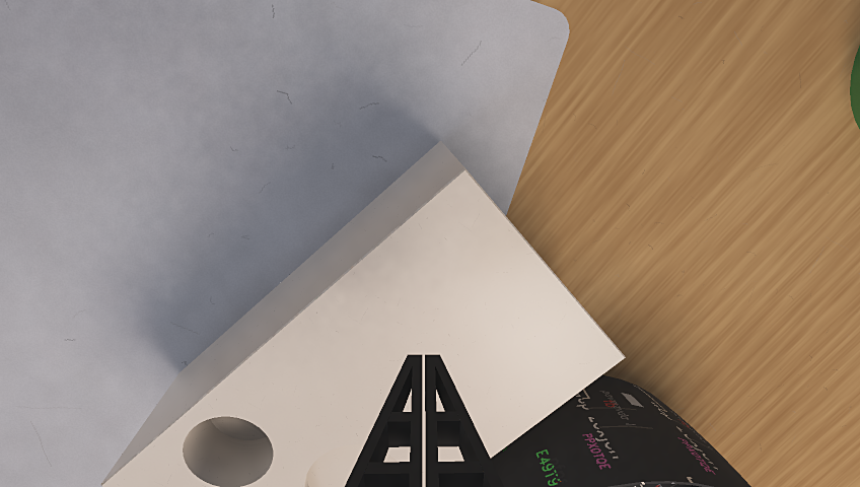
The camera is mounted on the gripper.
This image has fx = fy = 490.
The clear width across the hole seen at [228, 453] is 0.03 m.
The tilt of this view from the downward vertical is 19°.
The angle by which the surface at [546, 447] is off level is 88°.
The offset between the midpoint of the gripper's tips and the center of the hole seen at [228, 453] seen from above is 0.09 m.
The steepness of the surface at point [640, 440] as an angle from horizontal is 89°.
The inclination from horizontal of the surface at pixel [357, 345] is 0°.
